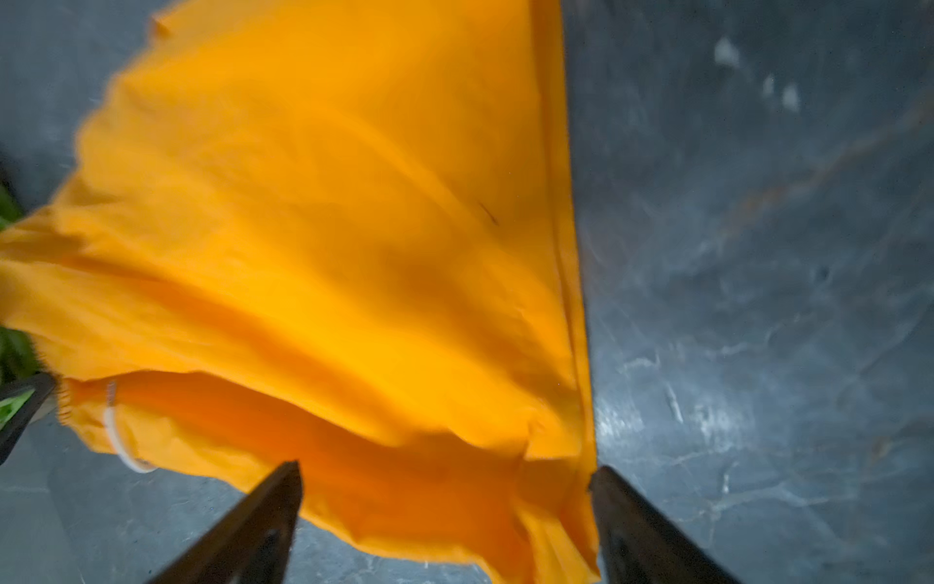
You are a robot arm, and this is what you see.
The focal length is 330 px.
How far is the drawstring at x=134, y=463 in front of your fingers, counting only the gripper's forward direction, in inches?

It's 3.6 inches.

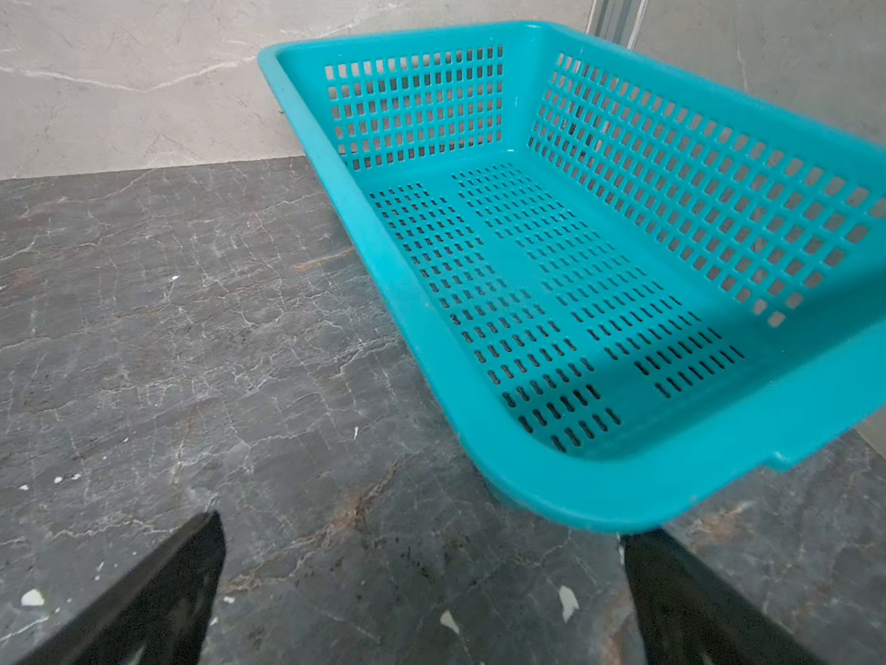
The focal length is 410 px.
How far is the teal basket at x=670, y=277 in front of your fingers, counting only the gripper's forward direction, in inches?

It's 7.8 inches.

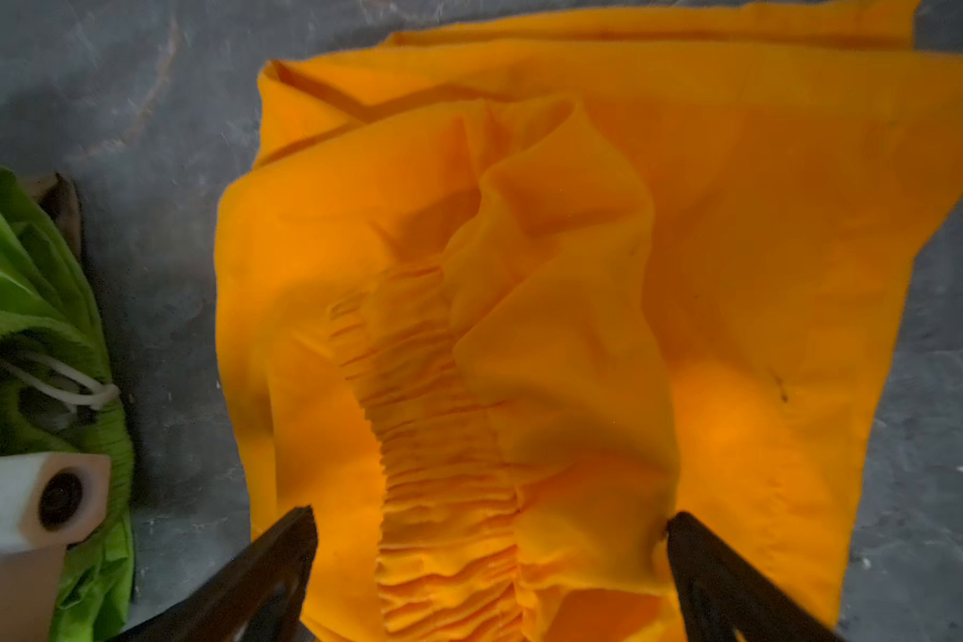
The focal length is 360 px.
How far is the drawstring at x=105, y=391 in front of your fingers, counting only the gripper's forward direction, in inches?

It's 4.4 inches.

